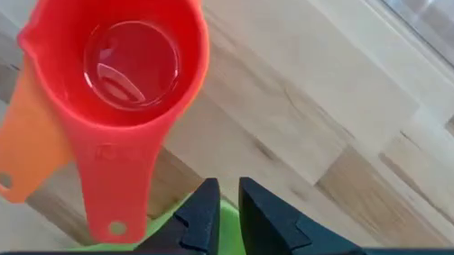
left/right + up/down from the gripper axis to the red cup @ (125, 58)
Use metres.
Left by 0.058 m and up by 0.040 m.
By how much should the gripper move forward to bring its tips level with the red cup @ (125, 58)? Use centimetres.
About 9.0 cm.
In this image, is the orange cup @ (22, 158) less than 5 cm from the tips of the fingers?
No.
